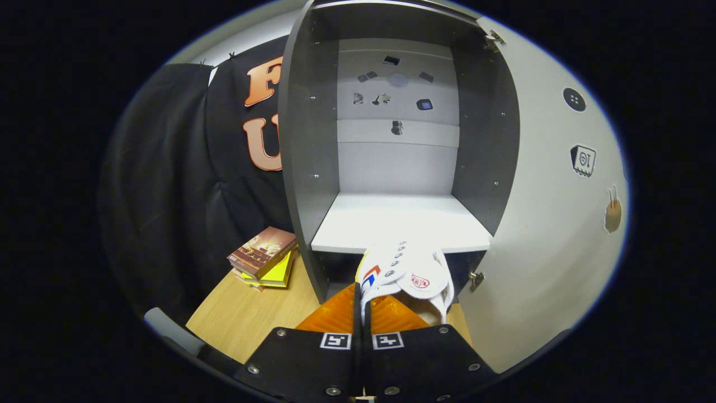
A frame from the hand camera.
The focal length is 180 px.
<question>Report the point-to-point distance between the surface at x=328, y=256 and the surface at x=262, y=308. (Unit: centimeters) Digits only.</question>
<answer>32.0</answer>
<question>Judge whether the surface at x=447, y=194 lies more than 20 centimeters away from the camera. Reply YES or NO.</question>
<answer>YES</answer>
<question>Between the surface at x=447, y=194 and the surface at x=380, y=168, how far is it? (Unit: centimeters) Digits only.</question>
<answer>21.6</answer>
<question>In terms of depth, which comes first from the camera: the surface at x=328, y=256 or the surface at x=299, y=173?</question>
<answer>surface at x=299, y=173</answer>
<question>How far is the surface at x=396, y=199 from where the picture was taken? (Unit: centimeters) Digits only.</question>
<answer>46.8</answer>
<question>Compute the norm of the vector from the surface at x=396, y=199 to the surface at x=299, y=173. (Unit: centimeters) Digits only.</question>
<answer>28.5</answer>
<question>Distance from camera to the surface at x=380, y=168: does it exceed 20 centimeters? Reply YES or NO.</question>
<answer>YES</answer>
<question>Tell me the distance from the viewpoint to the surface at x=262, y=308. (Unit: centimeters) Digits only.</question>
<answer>41.1</answer>
